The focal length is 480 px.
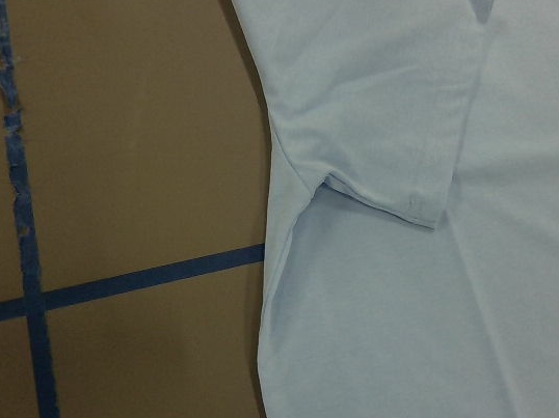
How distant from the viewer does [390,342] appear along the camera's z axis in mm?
275

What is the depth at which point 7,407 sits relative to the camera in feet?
0.784

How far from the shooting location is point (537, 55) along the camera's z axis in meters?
0.355

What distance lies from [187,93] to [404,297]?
0.182 metres

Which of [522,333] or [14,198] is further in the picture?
[522,333]

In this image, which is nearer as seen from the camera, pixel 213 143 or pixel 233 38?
pixel 213 143

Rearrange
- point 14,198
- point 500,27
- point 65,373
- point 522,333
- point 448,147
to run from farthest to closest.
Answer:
point 500,27 > point 448,147 > point 522,333 > point 14,198 > point 65,373

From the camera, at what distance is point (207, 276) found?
0.274 metres

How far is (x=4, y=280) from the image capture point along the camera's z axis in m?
0.256

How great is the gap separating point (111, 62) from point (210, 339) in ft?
0.597

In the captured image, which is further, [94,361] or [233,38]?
[233,38]

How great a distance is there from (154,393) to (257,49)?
0.220 meters

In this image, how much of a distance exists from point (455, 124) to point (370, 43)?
81mm

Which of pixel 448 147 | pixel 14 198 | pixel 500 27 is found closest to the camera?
pixel 14 198

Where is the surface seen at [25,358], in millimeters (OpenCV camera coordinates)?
(-132, 78, 247)

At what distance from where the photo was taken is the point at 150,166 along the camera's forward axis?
287 mm

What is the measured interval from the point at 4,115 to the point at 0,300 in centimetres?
10.9

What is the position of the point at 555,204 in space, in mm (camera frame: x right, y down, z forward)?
(180, -3, 319)

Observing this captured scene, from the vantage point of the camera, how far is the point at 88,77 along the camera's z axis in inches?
11.72

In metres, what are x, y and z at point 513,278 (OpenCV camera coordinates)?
(0.143, 0.043, 0.299)

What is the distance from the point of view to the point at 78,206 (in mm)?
273

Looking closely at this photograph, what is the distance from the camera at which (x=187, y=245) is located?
10.90 inches

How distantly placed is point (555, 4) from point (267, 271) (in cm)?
30.7
